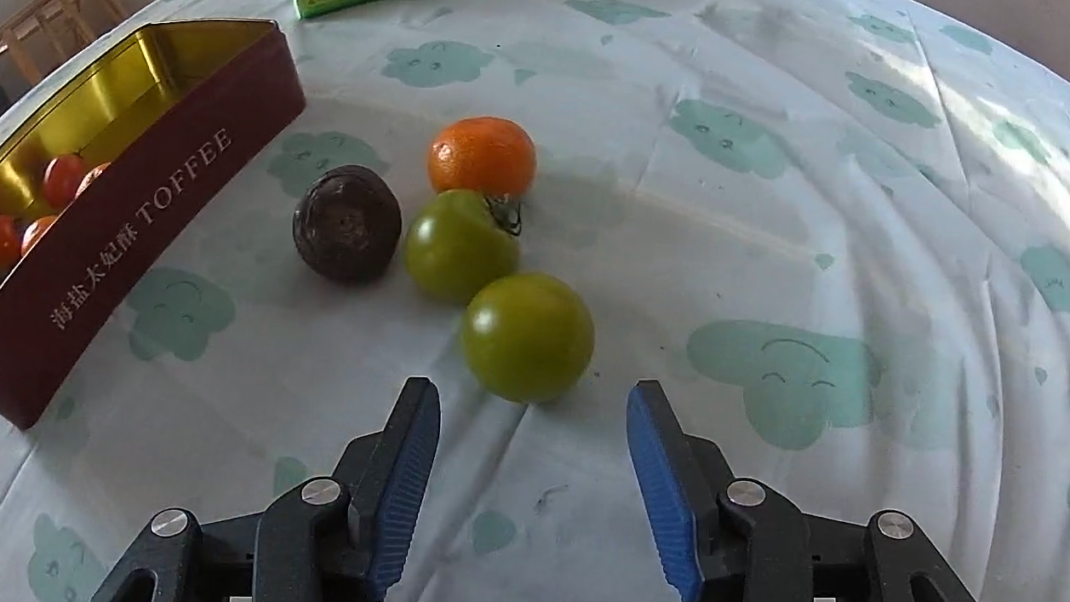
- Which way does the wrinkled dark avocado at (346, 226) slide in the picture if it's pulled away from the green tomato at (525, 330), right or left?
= left
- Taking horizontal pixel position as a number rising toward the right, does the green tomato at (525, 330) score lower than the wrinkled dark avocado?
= no
